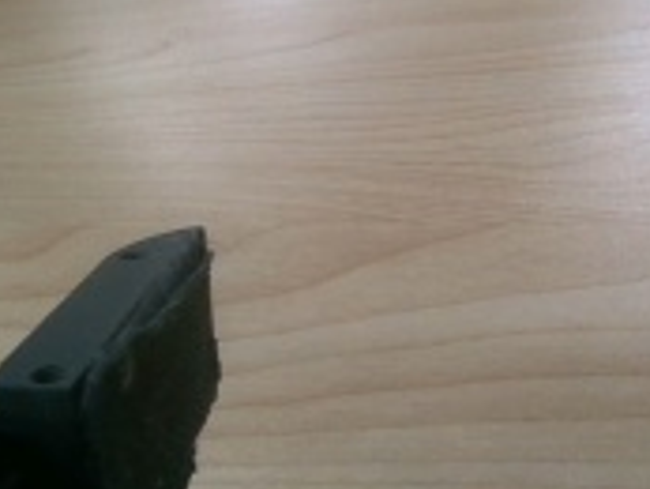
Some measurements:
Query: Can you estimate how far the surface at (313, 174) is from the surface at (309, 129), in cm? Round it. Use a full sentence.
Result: A string stretched from the surface at (309, 129) to the surface at (313, 174) would measure 2 centimeters.
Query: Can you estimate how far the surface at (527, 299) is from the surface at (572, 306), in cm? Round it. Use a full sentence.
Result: A string stretched from the surface at (572, 306) to the surface at (527, 299) would measure 1 centimeter.
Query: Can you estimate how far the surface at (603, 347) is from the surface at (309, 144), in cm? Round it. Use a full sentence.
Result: A string stretched from the surface at (309, 144) to the surface at (603, 347) would measure 11 centimeters.
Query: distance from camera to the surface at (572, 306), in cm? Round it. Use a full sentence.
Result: The surface at (572, 306) sits 17 centimeters from the camera.
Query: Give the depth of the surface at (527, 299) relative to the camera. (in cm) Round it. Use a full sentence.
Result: Looking through the camera, the surface at (527, 299) is about 17 centimeters away.
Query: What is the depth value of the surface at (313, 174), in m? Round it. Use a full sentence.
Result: The estimated depth of the surface at (313, 174) from the camera is 0.22 meters.
